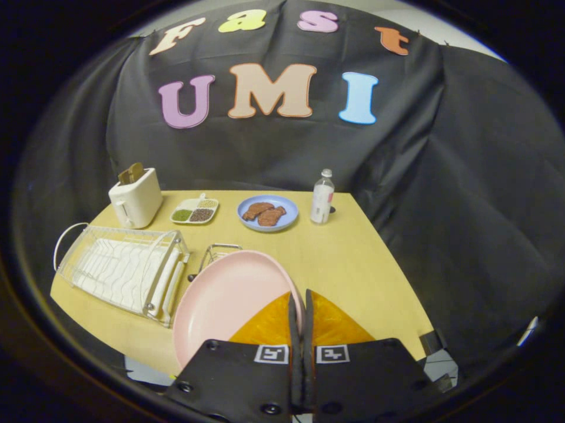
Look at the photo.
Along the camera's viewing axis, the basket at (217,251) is 52.6 cm out.
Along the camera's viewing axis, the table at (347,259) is 51.5 cm out.
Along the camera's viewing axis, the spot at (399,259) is 95.6 cm out.
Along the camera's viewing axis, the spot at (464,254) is 51.5 cm out.
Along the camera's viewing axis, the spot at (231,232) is 59.9 cm out.
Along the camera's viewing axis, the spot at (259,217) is 65.3 cm out.
